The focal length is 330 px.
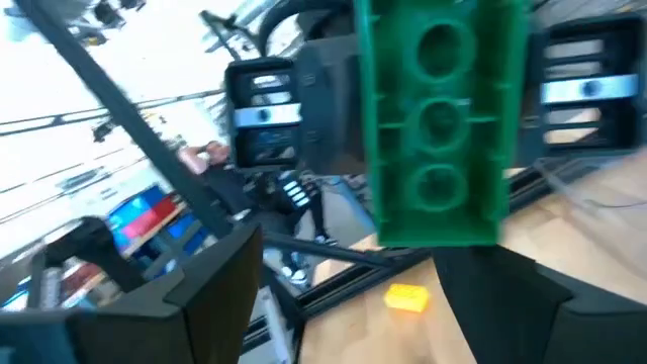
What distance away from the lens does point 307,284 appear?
0.69 m

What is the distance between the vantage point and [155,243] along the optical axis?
3645 millimetres

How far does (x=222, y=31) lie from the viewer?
1.86 meters

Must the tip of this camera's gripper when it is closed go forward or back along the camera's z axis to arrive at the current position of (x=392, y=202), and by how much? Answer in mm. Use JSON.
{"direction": "back", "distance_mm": 30}

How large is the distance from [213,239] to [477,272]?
0.57m

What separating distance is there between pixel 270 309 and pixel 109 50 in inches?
178.00

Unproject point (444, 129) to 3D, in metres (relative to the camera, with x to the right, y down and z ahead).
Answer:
(0.028, -0.011, 0.074)

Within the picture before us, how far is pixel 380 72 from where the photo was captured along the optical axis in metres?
0.07

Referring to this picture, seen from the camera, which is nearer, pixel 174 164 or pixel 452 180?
pixel 452 180

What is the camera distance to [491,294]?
75mm

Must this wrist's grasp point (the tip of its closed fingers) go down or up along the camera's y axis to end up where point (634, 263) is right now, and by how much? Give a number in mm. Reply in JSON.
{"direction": "down", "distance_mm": 70}

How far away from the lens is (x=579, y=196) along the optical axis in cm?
46.6

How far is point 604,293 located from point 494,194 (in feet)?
0.09

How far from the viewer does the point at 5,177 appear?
3.51 metres

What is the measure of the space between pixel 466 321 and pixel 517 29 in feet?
0.23

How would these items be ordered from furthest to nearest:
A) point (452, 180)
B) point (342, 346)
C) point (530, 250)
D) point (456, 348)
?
point (342, 346) → point (530, 250) → point (456, 348) → point (452, 180)

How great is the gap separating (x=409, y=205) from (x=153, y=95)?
4.89 meters

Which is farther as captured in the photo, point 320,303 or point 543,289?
point 320,303

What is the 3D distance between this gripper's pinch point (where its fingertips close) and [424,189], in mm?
39

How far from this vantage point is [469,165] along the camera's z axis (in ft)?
0.25

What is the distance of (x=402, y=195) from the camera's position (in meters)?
0.08

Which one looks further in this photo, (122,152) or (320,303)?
(122,152)

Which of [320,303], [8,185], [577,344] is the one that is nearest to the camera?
[577,344]

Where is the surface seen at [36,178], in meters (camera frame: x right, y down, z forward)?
(-3.300, -0.017, 3.715)

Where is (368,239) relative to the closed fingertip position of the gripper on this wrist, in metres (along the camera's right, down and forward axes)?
(0.097, 0.117, 0.638)

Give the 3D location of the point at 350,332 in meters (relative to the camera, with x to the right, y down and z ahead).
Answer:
(0.047, 0.248, 0.528)

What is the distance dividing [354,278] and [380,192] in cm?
58.0
